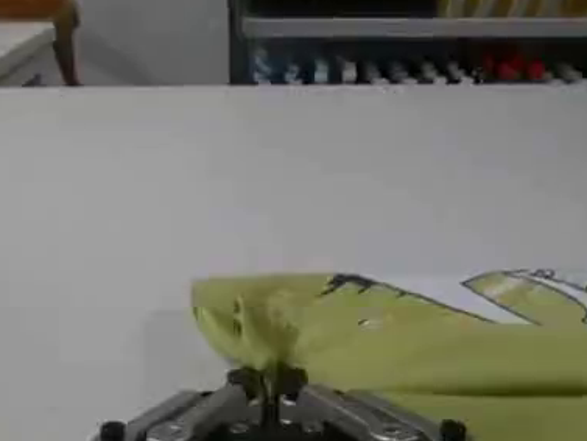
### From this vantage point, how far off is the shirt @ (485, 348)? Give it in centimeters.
Somewhere near 24 centimeters.

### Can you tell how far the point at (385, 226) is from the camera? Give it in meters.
About 0.35 meters from the camera.

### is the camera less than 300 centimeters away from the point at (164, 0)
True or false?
true

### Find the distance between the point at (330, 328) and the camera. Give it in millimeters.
It's about 253 millimeters away.

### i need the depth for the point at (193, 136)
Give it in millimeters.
Close to 463 millimeters.

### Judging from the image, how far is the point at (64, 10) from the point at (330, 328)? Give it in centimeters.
Best guess: 135 centimeters.

